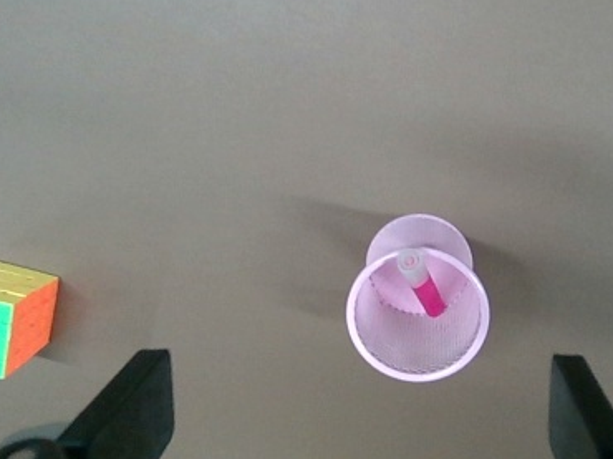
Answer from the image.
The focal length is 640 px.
### How far forward, along the gripper's axis, is the pink cup at (416, 340) from the tips of the jaws?
A: 13.2 cm B: 28.8 cm C: 6.1 cm
B: 28.8 cm

### Please say if the pink cup at (416, 340) is on the left or right of the tool.
A: right B: left
A: right

